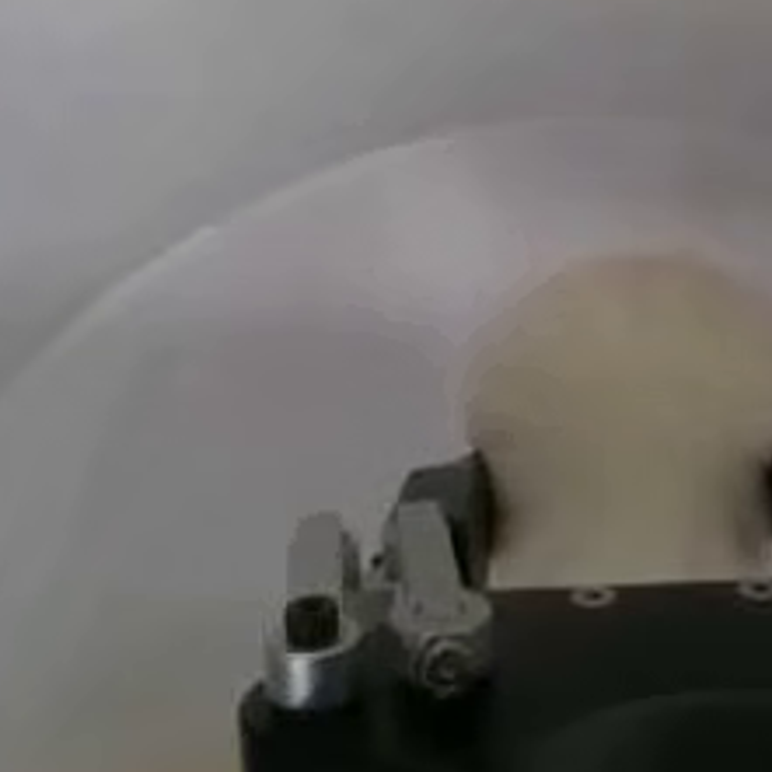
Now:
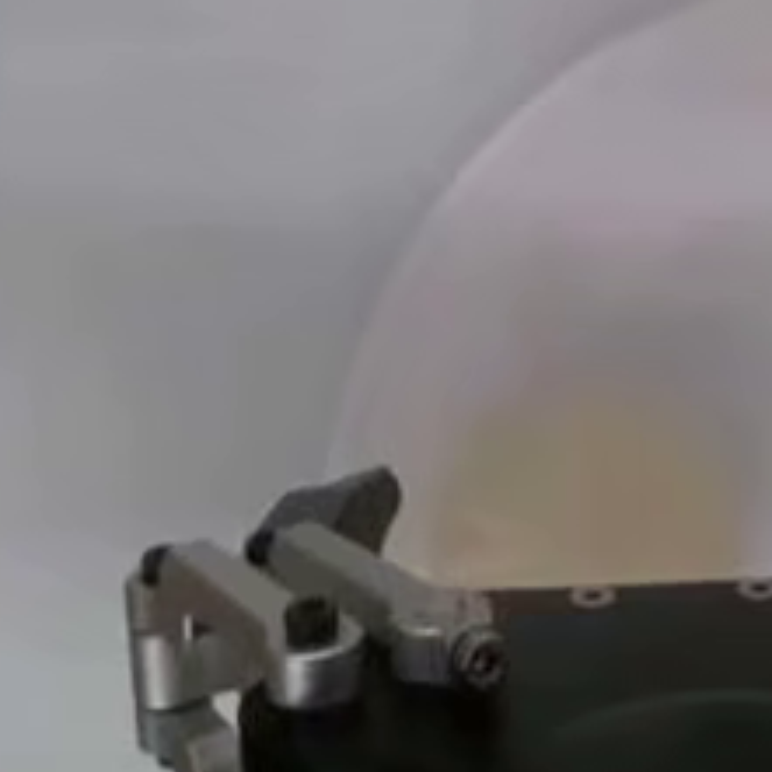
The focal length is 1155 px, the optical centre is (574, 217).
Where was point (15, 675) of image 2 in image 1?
out of view
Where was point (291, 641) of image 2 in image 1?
on the gripper
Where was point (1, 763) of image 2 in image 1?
out of view
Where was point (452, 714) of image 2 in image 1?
on the gripper
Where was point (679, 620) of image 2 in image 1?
on the gripper
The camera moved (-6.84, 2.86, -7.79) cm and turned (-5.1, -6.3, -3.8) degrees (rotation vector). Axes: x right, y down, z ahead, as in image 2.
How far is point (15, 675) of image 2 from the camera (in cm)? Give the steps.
In image 1: out of view, so can't triangulate
Depth ~ 31.4 cm
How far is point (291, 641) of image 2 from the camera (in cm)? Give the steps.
In image 1: it moves with the camera, so can't triangulate
Depth ~ 14.5 cm
